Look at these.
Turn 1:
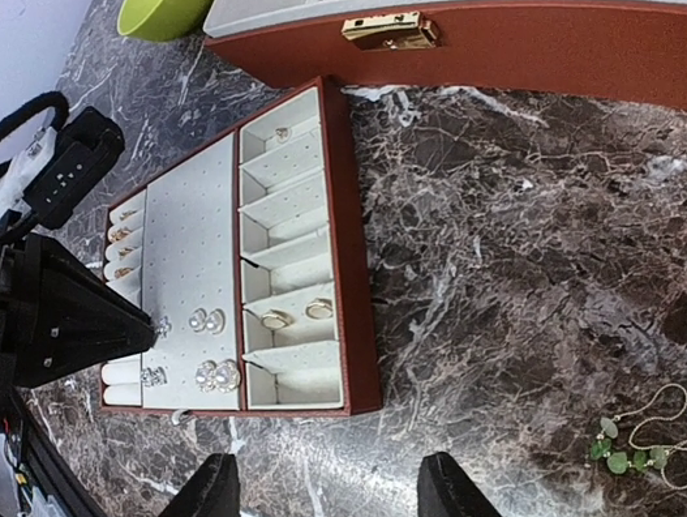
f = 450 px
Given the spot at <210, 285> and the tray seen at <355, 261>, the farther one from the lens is the spot at <210, 285>.
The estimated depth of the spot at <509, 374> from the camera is 6.0 inches.
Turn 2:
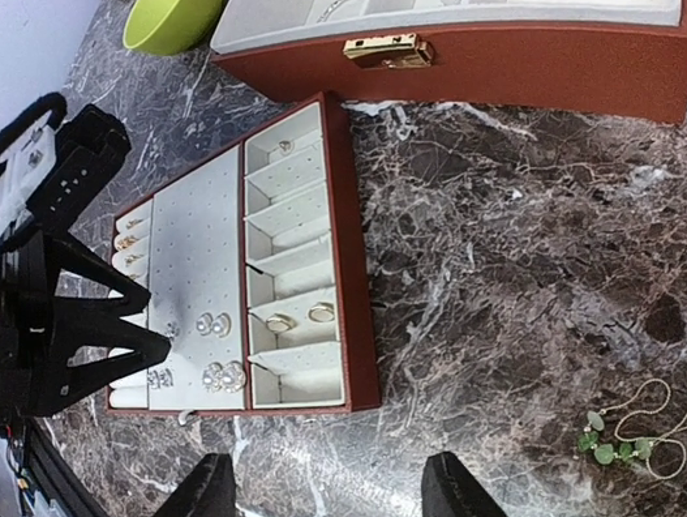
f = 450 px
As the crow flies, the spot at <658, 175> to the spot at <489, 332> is 3.6 inches.
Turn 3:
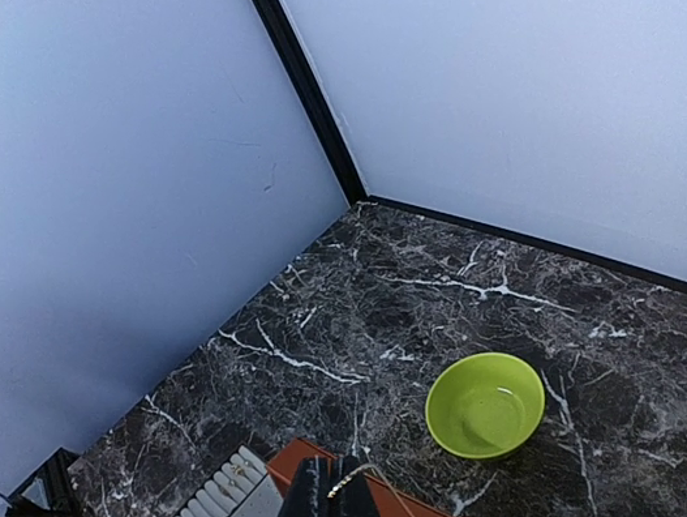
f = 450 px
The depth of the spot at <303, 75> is 28.3 inches.
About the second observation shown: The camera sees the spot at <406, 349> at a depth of 7.5 inches.
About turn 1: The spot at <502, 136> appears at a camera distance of 6.7 inches.
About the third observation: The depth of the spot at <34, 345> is 21.7 inches.
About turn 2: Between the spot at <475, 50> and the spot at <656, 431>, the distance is 6.1 inches.
